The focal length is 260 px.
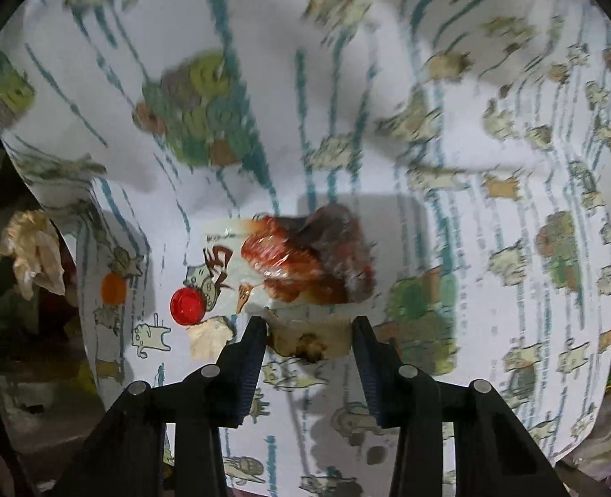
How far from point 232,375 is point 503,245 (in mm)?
201

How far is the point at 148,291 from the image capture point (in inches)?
7.73

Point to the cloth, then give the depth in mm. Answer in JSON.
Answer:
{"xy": [350, 100], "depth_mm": 111}

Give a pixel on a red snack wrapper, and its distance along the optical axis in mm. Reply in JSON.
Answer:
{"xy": [306, 263], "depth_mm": 162}

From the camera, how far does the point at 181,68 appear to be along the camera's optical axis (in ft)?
0.25

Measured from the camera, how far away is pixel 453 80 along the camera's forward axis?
119 mm

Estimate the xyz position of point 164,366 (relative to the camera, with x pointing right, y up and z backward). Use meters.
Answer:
(-0.120, -0.099, -0.176)

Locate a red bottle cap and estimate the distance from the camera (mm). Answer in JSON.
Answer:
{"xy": [187, 307], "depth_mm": 179}

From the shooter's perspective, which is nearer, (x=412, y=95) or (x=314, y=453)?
(x=412, y=95)

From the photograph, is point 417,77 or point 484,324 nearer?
point 417,77

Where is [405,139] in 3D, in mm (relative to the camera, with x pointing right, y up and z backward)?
(57, 63, -130)

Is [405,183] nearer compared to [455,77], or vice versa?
[455,77]

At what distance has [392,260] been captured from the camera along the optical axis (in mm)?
169

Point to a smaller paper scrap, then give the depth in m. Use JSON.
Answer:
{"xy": [209, 337], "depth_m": 0.173}

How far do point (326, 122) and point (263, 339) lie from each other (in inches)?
4.78

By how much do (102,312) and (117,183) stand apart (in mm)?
140

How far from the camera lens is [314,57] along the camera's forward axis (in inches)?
3.36

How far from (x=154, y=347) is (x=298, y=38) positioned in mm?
236

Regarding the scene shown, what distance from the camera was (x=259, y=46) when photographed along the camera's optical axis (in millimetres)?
78

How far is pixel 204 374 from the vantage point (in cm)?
7.3

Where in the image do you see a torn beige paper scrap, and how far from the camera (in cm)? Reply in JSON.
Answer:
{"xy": [309, 342], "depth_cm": 12.1}

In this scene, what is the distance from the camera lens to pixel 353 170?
17.8 cm
